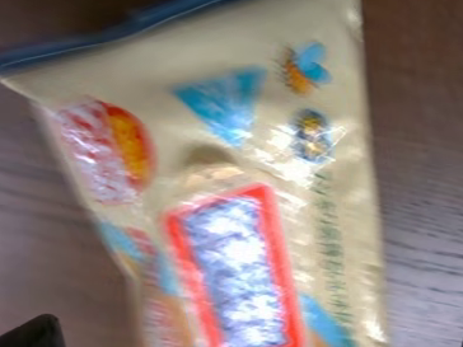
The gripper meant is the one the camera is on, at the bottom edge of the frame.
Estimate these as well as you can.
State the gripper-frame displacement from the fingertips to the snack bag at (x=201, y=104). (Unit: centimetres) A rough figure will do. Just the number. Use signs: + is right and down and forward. [-2, -4, 7]
